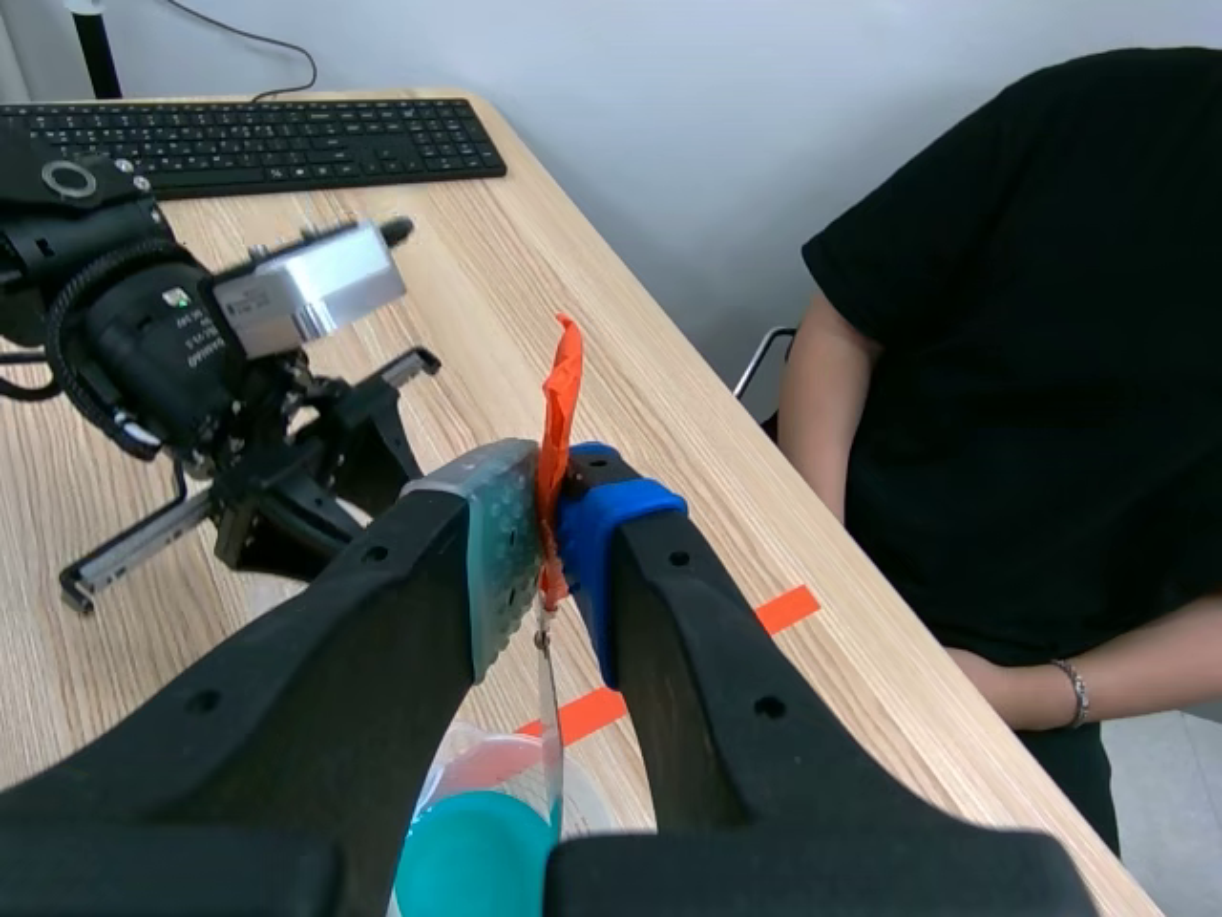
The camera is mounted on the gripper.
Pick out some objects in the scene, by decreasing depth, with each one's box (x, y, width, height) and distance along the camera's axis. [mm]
1. black keyboard: [0, 99, 506, 102], 620 mm
2. orange tape strip: [517, 586, 302, 159], 423 mm
3. clear plastic cup: [388, 722, 225, 195], 350 mm

